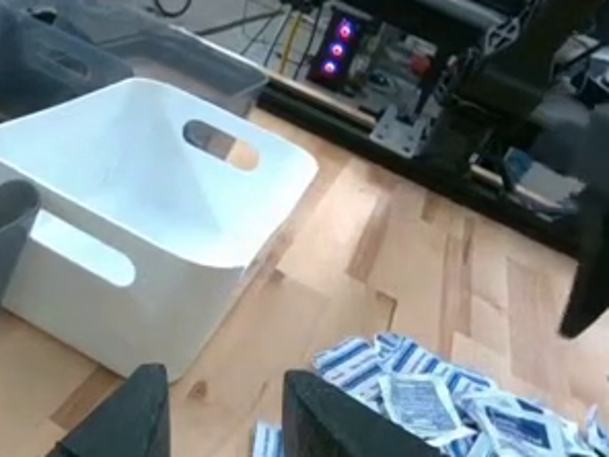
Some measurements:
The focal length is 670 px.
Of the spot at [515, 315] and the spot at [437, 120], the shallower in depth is the spot at [515, 315].
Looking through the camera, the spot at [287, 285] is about 47.2cm away.
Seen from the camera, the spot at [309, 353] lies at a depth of 40.9cm.
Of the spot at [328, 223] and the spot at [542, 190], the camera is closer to the spot at [328, 223].
